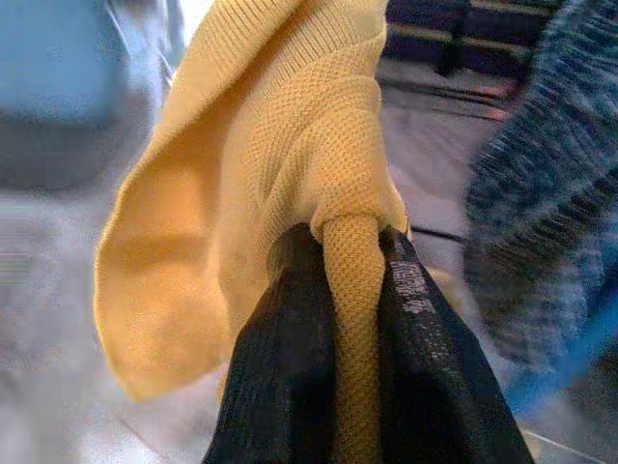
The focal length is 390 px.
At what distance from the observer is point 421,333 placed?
58 mm

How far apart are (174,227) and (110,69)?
25.26 inches

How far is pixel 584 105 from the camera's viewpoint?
0.344m

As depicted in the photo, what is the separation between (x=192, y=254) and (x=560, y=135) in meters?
0.368

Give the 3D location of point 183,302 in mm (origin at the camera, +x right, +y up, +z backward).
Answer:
(-50, -30, -151)

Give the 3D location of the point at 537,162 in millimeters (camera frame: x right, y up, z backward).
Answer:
(226, 61, -392)

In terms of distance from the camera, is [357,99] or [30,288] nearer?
[357,99]

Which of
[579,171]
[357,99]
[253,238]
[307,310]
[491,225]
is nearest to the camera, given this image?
[307,310]

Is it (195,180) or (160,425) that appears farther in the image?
(160,425)

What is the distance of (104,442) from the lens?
687 millimetres

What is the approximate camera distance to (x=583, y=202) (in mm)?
352

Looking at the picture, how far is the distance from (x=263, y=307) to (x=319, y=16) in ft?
0.220

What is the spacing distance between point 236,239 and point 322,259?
60 mm

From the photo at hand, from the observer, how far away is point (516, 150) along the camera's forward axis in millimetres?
413

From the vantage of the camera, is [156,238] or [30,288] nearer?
[156,238]

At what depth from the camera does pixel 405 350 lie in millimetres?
57

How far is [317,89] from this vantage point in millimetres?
86

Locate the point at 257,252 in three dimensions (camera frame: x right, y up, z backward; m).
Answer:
(-0.015, -0.008, -0.108)

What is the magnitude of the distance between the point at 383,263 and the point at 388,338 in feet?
0.044

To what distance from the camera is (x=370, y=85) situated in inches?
3.43

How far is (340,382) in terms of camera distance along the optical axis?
0.210 ft

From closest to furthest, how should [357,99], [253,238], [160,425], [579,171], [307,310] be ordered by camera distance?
[307,310]
[357,99]
[253,238]
[579,171]
[160,425]

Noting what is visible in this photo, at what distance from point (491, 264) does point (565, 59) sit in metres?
0.227
